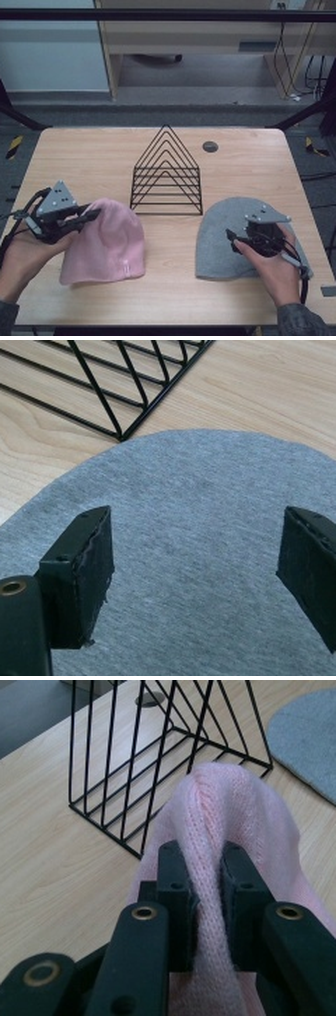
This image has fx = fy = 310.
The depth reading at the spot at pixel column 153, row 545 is 158mm.
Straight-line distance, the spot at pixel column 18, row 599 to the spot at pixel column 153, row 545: 98mm.
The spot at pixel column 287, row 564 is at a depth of 97mm.
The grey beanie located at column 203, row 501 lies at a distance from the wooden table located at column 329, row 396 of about 148mm.
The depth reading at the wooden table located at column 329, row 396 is 234mm.
